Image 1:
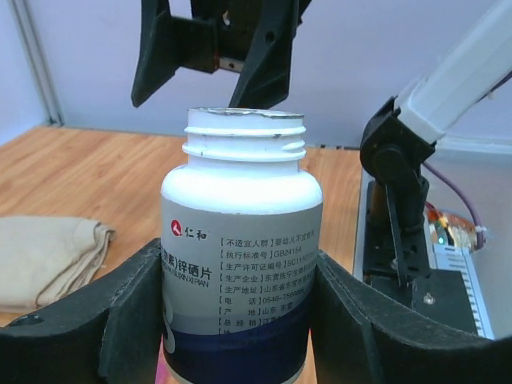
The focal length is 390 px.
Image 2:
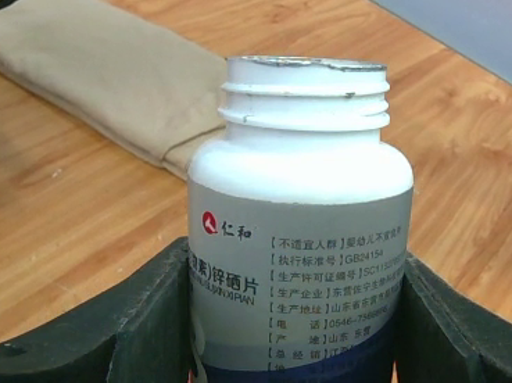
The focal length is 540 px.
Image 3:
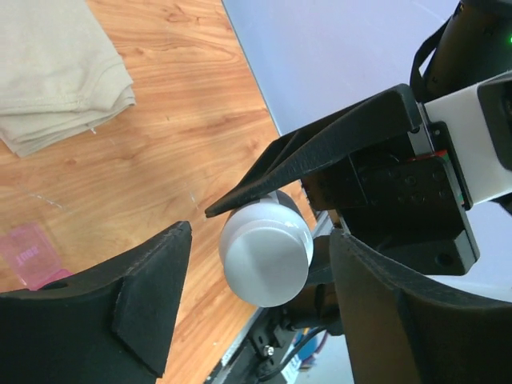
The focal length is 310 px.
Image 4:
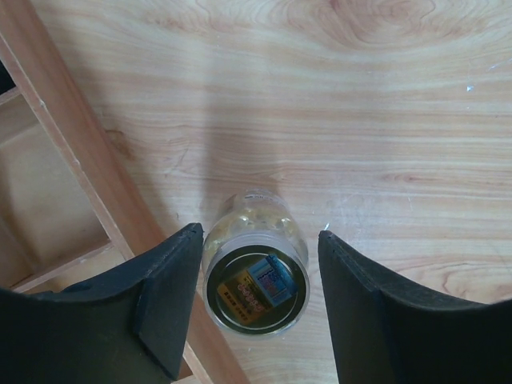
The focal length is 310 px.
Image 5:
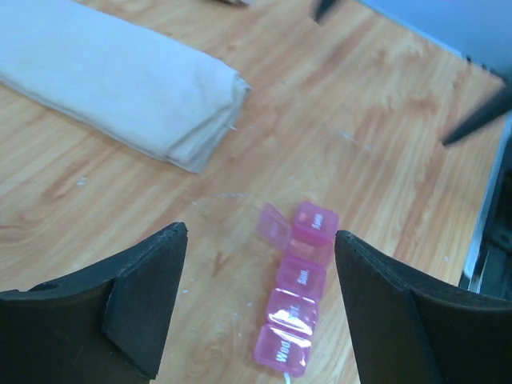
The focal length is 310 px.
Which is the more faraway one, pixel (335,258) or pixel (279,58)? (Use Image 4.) pixel (279,58)
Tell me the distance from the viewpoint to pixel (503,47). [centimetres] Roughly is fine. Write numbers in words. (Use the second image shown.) seventy-six centimetres
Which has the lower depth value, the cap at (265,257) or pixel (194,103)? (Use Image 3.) the cap at (265,257)
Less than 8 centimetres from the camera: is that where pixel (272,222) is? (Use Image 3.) no
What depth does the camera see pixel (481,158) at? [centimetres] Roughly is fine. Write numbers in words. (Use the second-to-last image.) twenty centimetres
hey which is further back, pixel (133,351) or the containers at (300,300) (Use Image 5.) the containers at (300,300)
